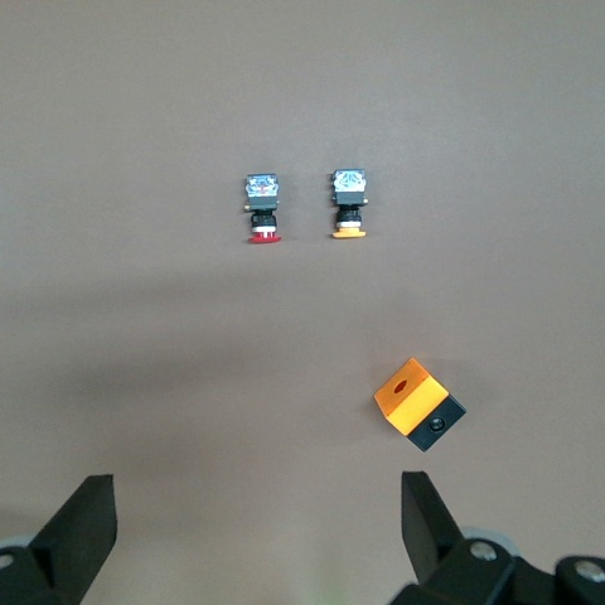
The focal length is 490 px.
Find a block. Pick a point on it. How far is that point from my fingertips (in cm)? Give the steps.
Where the fingertips would meet: at (258, 482), depth ≈ 16.4 cm
Block: at (415, 402), depth ≈ 55.8 cm
Forward = object depth - fingertip depth = 55.8 - 16.4 = 39.4 cm
Right of the fingertips ≈ 15.4 cm
Down from the fingertips ≈ 5.3 cm
Distance = sqrt(forward^2 + right^2 + down^2) = sqrt(39.4^2 + 15.4^2 + 5.3^2) = 42.6 cm
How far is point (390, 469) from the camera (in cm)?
65.2
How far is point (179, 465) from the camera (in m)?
0.643
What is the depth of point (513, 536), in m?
0.676
